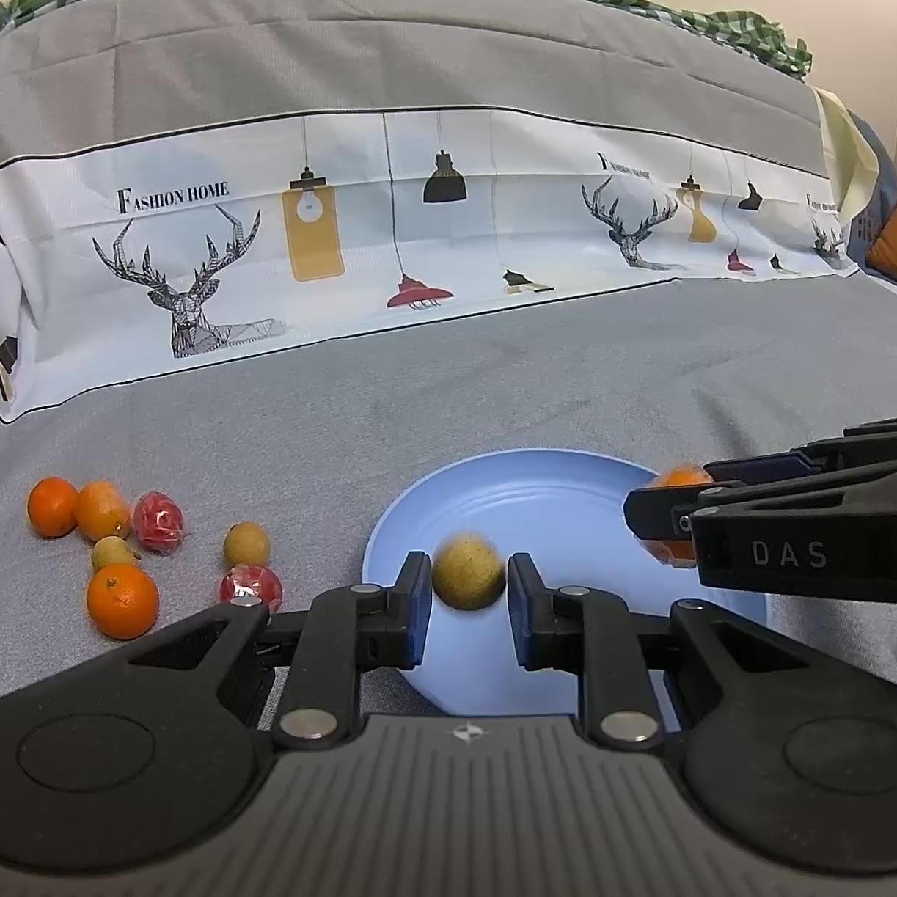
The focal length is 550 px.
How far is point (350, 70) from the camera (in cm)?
52.5
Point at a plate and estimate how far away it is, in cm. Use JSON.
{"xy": [547, 504], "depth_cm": 32.1}
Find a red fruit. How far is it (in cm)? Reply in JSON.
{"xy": [156, 514], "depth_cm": 26.1}
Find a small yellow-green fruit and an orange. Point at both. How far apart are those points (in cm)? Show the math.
Small yellow-green fruit: pixel (466, 564), depth: about 14.7 cm
Orange: pixel (119, 597), depth: about 20.7 cm
Offset in the image plane: about 16.8 cm
Depth offset = 20.7 - 14.7 = 6.0 cm
Distance = sqrt(offset in the image plane^2 + depth offset^2) = sqrt(16.8^2 + 6.0^2) = 17.8 cm
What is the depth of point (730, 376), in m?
0.494
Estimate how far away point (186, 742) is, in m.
0.051
